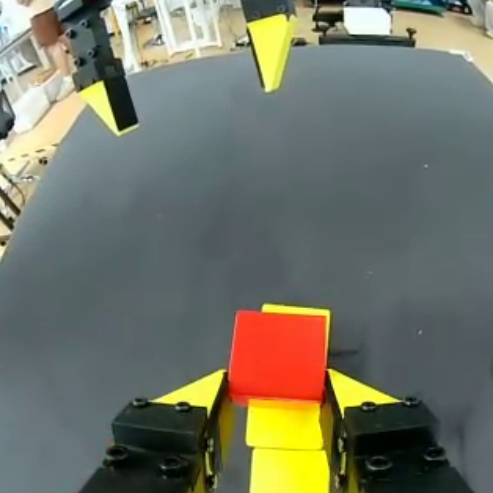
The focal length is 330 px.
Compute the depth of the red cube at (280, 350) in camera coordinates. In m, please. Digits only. 0.105
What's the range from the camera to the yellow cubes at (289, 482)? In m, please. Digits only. 0.104
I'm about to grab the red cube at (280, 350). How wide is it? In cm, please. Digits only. 3.1
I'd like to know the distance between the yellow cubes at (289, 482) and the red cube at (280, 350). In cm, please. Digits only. 5.5
